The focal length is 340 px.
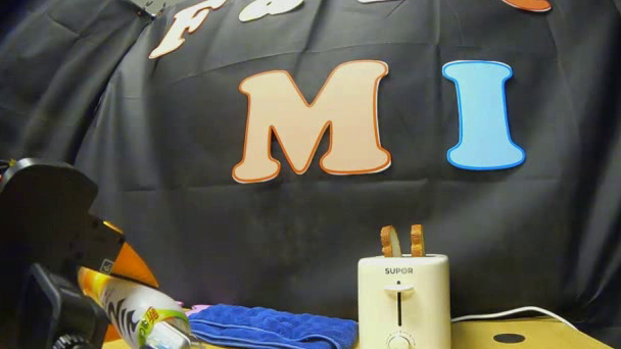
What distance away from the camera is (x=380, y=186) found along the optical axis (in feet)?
2.351

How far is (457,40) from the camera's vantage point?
0.739m

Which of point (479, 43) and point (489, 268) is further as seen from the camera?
point (479, 43)

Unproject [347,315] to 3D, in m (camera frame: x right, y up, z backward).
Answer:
(0.073, -0.375, -0.700)

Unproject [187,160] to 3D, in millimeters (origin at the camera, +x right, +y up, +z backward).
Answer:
(-378, 62, -952)

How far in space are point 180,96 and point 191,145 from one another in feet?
0.756

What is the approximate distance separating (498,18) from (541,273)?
79.3 centimetres

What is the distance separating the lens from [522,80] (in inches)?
25.91

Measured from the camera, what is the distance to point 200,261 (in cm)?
87.7

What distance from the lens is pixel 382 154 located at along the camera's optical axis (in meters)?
0.721

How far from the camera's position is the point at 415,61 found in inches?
29.70

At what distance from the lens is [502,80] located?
2.205 ft

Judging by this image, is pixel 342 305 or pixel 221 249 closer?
pixel 342 305

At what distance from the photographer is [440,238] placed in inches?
25.46

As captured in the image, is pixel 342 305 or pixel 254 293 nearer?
pixel 342 305

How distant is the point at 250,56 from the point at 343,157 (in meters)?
0.503

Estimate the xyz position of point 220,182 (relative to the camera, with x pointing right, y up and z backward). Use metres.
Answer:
(-0.252, -0.014, -0.887)

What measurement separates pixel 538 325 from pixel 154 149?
123.5 cm

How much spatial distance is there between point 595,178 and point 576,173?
5.9cm

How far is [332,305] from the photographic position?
2.341 ft

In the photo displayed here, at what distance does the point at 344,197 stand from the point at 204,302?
0.541 m
